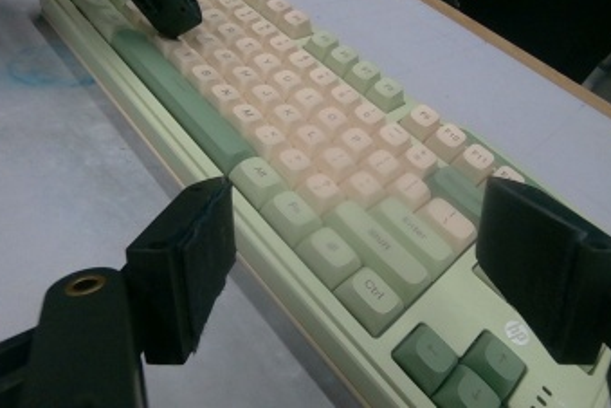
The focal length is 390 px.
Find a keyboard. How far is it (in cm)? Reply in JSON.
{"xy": [258, 105], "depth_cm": 20.8}
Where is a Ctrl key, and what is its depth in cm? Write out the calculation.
Pixel: (366, 296)
Edges: (347, 278), (389, 320)
Apparent size = √((389 − 347)² + (320 − 278)²) = 59 px
True size ≈ 2.2 cm
Distance from the camera = focal length × true size / apparent size = 390 × 2.2 / 59 = 14.5 cm
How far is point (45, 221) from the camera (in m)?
0.164
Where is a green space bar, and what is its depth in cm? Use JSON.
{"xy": [206, 125], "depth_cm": 18.6}
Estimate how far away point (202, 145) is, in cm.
18.6
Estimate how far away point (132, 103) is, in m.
0.200
